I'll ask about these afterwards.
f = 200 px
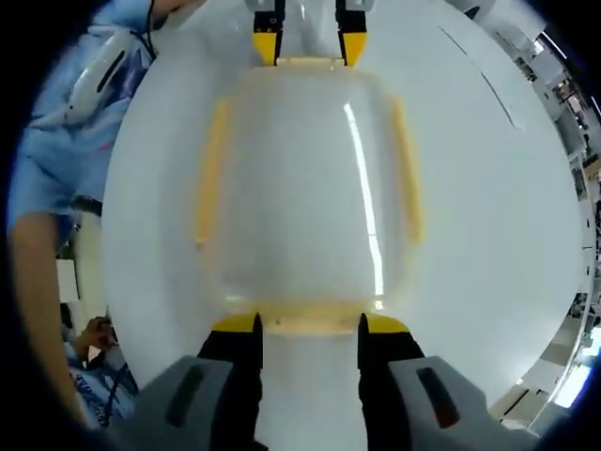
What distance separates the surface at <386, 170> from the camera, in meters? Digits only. 0.130
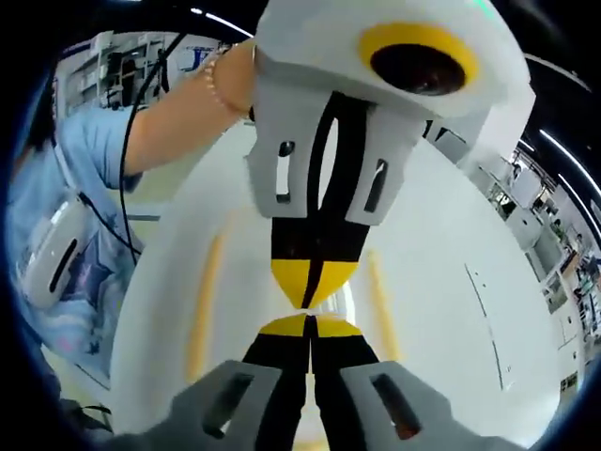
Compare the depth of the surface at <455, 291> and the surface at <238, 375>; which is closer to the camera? surface at <238, 375>
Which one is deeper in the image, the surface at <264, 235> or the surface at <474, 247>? surface at <474, 247>
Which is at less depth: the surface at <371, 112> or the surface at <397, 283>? surface at <371, 112>
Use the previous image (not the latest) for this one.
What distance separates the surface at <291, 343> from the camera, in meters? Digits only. 0.116
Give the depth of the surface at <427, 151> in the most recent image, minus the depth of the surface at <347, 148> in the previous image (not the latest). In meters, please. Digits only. 0.791
